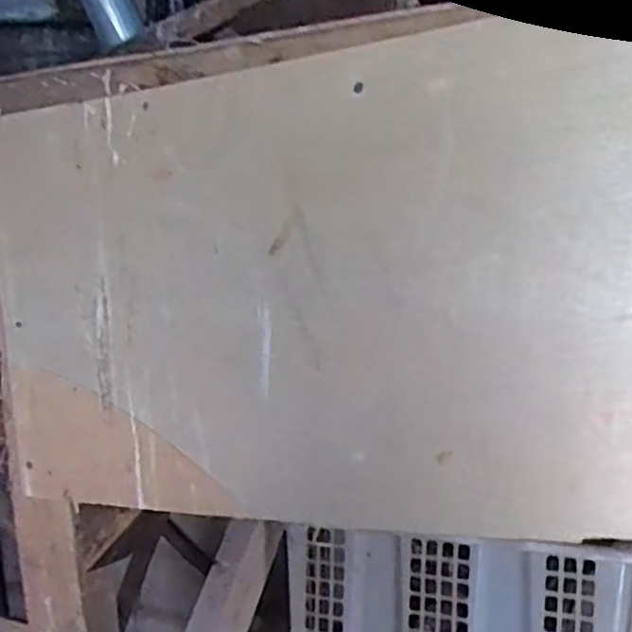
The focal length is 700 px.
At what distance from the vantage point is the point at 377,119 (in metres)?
0.383

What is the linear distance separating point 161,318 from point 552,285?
0.796 feet

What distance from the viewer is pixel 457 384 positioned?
1.201 ft

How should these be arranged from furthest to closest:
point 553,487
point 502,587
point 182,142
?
point 502,587
point 182,142
point 553,487

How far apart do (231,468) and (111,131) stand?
0.741 ft

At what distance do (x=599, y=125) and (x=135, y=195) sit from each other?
280 mm

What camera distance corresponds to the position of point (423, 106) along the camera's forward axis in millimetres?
370

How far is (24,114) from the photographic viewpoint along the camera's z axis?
1.671 ft

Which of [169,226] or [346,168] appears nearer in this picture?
[346,168]

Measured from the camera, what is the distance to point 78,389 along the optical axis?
0.487m

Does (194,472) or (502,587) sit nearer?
(194,472)

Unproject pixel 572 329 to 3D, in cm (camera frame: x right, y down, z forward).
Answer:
(12.7, 0.7, 34.2)

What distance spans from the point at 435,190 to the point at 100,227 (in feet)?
0.741

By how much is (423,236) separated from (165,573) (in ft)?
3.915

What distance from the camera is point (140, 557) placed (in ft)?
2.499

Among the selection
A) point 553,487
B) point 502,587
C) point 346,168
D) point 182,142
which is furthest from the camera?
point 502,587

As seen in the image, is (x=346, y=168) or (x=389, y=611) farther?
(x=389, y=611)

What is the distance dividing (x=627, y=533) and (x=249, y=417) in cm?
22.0

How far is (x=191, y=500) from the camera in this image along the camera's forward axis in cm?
44.9

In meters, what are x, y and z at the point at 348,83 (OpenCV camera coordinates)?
(0.018, -0.124, 0.390)

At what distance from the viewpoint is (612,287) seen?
1.088 ft

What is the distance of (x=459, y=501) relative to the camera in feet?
1.214

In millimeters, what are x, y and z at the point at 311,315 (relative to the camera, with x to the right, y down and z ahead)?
(-2, 0, 405)
